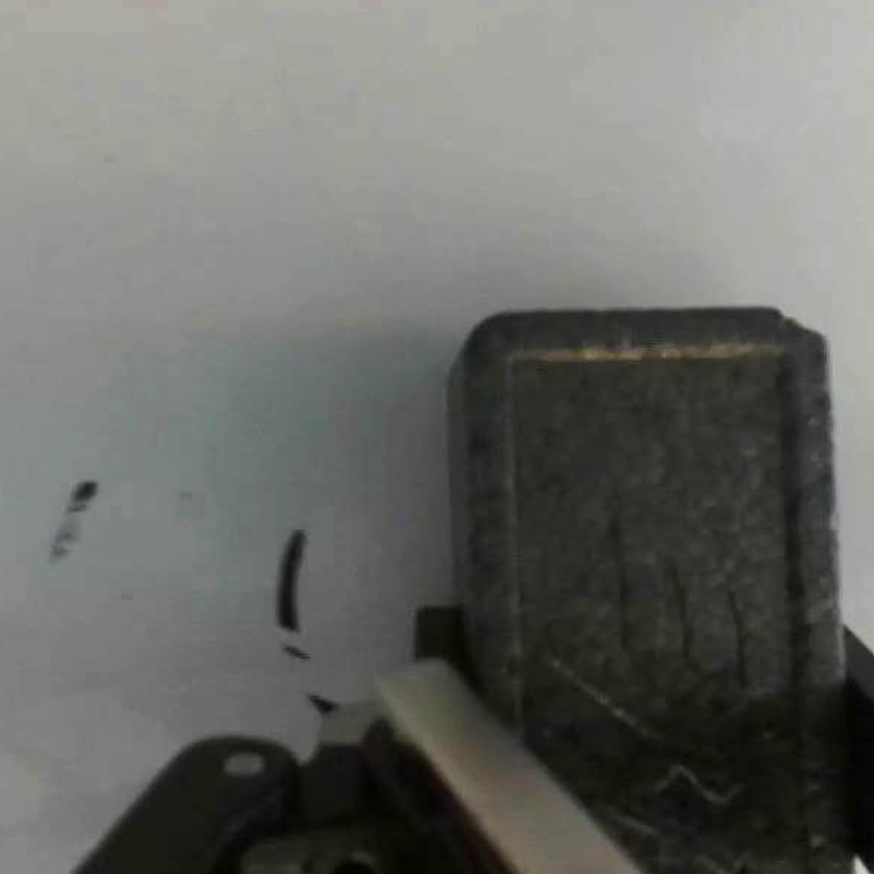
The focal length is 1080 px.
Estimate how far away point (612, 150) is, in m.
0.18
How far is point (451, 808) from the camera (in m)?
0.10
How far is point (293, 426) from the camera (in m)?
0.17
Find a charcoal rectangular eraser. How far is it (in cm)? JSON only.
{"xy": [642, 456], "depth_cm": 14.0}
